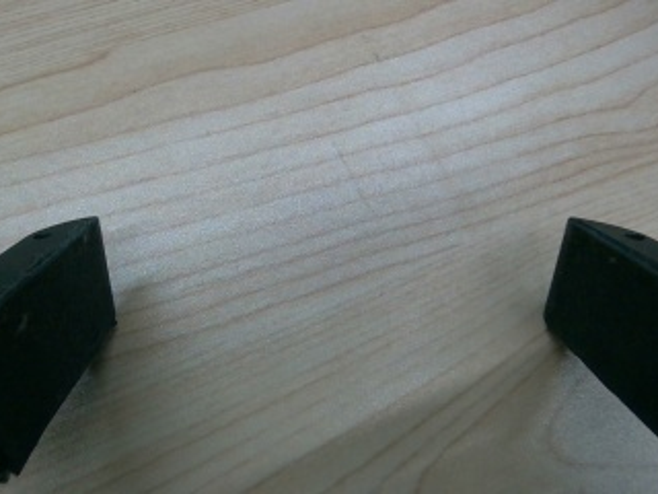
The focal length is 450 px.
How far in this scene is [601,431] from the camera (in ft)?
0.302

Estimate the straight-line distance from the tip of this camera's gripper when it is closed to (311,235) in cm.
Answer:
1.2

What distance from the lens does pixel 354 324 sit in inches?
3.79

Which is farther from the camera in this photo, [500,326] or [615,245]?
[500,326]

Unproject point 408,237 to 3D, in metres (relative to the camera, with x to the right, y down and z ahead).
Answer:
(0.018, -0.002, 0.105)

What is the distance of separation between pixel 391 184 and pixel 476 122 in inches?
1.18

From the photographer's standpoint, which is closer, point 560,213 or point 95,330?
point 95,330

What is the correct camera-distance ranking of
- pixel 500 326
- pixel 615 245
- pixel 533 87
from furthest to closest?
1. pixel 533 87
2. pixel 500 326
3. pixel 615 245

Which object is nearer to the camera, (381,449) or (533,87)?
(381,449)

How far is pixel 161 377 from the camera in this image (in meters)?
0.089

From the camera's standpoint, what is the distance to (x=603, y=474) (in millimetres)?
89

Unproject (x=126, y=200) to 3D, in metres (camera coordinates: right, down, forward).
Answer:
(-0.048, -0.011, 0.102)

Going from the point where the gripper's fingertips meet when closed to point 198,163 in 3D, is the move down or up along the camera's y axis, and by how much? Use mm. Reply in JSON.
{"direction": "up", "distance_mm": 23}

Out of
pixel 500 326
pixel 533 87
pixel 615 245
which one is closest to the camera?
pixel 615 245

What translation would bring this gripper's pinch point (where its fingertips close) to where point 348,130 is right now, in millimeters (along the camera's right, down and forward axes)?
(3, -32, 2)

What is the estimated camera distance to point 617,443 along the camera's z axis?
0.091m

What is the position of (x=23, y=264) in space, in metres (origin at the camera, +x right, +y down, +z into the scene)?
(-0.044, 0.003, 0.062)

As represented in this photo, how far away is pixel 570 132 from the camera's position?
11.9 centimetres

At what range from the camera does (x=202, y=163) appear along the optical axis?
0.108m

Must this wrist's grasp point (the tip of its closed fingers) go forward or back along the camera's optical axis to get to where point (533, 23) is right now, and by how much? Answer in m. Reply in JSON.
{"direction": "forward", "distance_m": 0.021}

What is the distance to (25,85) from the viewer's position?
113 mm

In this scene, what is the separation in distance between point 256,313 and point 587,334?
0.062 meters

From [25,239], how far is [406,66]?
0.101 metres

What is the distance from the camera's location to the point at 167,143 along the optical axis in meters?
0.109

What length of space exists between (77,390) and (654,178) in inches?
5.60

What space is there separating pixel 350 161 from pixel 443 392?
0.057m
